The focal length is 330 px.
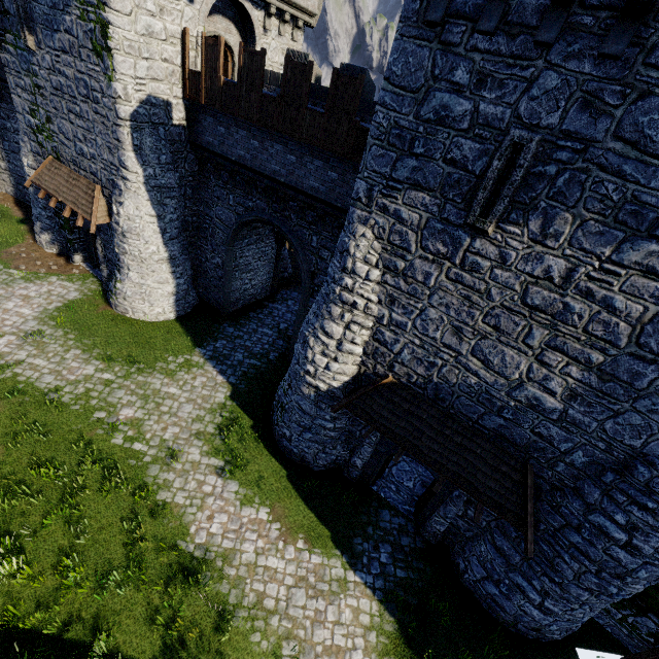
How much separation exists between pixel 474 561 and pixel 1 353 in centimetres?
1940

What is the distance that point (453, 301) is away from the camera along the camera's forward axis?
26.5ft

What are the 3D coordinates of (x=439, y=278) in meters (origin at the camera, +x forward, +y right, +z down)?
(8.06, 2.68, -1.25)

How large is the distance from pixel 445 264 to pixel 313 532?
9447 mm

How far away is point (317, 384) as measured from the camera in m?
11.0

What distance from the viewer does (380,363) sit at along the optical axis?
33.1 ft

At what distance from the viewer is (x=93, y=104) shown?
13.0 metres

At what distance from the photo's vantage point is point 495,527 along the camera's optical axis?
10070 millimetres

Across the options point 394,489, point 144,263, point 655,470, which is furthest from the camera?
point 144,263

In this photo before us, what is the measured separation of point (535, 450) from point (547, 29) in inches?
343

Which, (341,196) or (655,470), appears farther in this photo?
(341,196)

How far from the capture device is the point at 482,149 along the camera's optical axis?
658 cm

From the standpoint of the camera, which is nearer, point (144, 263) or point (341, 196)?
point (341, 196)

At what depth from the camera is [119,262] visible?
15812 mm

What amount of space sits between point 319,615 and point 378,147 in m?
12.5

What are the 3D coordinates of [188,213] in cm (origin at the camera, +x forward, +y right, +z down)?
(1659, -708, -583)

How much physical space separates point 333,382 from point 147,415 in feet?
25.3

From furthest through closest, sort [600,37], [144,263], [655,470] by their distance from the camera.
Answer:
[144,263], [655,470], [600,37]

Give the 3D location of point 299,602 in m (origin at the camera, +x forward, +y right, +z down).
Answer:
(9.41, -0.87, 7.80)

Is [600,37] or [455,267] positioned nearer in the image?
[600,37]

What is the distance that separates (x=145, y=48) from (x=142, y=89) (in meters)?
1.25

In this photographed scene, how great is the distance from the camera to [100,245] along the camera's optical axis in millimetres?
17016

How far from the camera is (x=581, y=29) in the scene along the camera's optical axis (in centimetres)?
525
